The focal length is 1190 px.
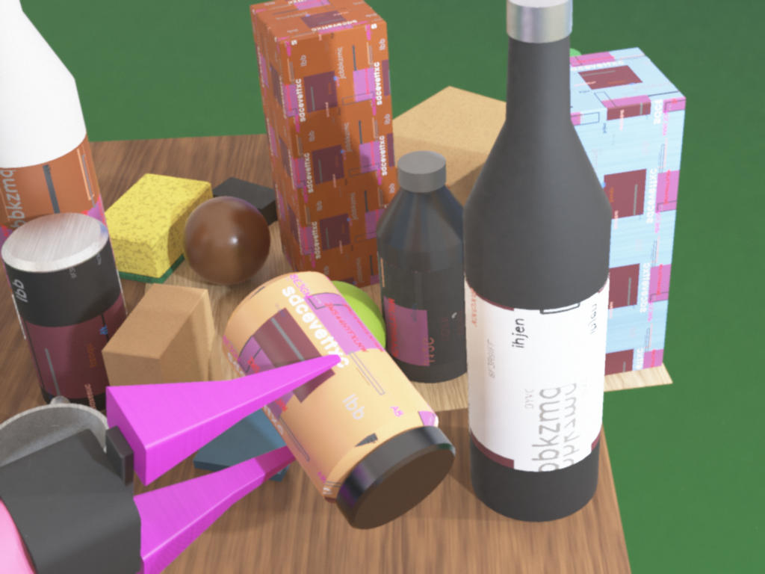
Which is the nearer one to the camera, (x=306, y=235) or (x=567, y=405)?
(x=567, y=405)

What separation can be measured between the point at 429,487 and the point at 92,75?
10.393 ft

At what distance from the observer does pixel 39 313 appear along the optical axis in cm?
73.7

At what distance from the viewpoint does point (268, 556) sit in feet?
2.217

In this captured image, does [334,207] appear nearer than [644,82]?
No

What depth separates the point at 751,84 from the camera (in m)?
3.210

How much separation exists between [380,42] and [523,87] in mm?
251

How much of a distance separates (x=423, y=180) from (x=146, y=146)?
1.509ft

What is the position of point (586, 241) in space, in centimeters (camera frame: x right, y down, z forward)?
(10.0, -2.2, 58.4)

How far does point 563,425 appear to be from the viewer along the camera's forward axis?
0.645 m

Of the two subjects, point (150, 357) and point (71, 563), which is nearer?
point (71, 563)

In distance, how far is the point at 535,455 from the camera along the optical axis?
65.5 cm

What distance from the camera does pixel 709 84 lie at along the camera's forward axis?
3223 mm

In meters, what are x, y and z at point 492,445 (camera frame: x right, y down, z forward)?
(0.062, 0.089, 0.665)

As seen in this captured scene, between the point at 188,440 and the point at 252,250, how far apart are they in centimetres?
37.7

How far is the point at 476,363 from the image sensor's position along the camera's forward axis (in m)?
0.645

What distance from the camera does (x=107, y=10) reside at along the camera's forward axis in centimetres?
397.6
